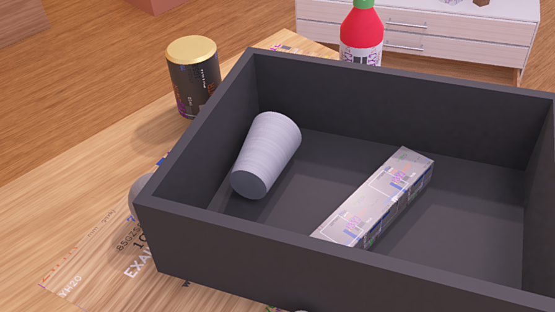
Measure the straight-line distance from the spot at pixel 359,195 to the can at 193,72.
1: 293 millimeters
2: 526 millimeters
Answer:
1
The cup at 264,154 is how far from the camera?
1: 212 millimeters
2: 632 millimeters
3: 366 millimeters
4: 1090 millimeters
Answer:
2
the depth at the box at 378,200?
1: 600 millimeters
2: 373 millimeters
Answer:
1
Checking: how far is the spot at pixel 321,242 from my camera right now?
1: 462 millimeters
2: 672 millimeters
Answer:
1
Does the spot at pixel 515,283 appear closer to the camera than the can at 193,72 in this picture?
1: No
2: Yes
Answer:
2
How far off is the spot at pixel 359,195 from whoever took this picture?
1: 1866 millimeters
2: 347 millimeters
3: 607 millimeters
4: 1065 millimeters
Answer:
3
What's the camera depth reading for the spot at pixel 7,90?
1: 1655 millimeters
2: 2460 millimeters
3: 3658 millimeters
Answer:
2
